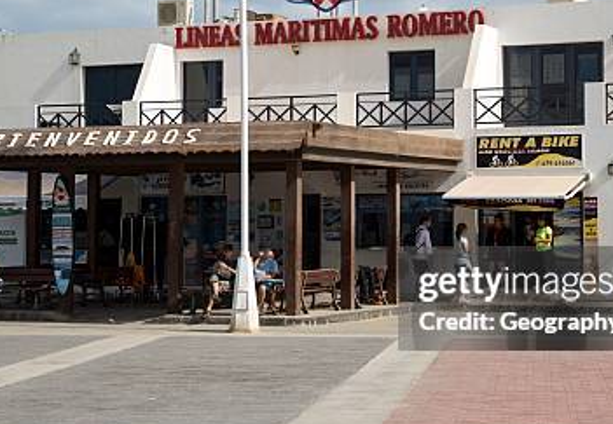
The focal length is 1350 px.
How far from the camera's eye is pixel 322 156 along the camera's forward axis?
22921 mm

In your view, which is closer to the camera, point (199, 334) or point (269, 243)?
point (199, 334)

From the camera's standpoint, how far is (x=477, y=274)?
24.8 meters

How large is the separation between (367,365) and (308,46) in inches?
662

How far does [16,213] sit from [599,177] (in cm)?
1372

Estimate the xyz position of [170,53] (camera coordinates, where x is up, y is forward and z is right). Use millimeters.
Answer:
(3922, 33176, -3362)

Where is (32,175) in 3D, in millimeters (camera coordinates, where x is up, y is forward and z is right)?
(732, 26863, -5468)

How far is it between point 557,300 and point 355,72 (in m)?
10.6

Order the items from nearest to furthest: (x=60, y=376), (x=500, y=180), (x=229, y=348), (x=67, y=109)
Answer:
1. (x=60, y=376)
2. (x=229, y=348)
3. (x=500, y=180)
4. (x=67, y=109)

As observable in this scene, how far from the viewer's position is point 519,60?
3054cm

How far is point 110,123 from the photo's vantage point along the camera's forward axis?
109 feet

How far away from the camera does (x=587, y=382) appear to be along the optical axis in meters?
14.9

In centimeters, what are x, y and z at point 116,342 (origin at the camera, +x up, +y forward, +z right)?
(-194, 2000, -282)

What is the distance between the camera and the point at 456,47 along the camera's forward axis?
3080cm

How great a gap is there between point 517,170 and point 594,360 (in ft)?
35.9

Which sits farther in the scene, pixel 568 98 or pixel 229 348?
pixel 568 98

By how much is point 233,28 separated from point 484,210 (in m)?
8.16

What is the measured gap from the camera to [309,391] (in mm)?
14174

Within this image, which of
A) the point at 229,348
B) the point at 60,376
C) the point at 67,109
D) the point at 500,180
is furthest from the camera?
the point at 67,109

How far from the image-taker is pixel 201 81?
109 feet

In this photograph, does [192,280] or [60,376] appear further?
[192,280]

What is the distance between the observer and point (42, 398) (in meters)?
13.9

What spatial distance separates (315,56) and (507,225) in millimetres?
6612
